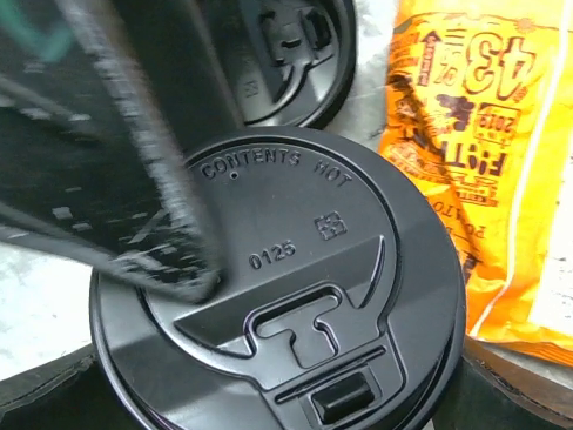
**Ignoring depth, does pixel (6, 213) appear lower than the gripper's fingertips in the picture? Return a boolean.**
False.

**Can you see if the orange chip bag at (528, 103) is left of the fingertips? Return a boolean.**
false

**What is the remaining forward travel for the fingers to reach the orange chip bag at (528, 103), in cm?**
Approx. 9.0 cm.

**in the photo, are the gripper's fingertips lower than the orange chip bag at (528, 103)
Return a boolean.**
True.

